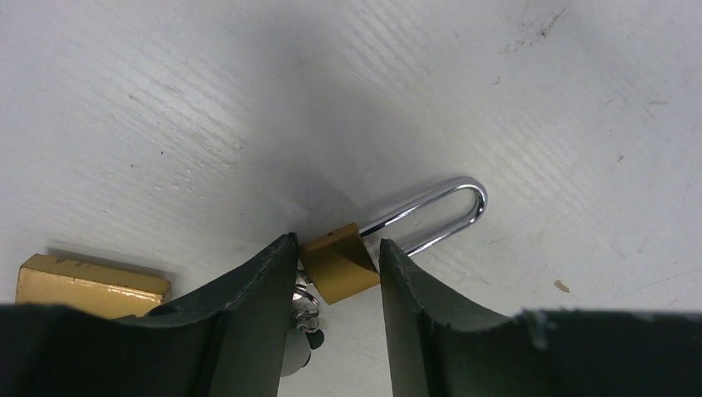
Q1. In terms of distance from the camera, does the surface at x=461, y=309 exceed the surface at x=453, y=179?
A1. no

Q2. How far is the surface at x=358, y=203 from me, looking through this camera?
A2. Roughly 147 mm.

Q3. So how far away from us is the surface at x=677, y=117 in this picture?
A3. I'd estimate 144 mm.

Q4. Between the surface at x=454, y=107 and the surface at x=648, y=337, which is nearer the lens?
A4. The surface at x=648, y=337 is the nearer one.

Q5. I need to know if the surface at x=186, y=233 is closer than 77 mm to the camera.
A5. no

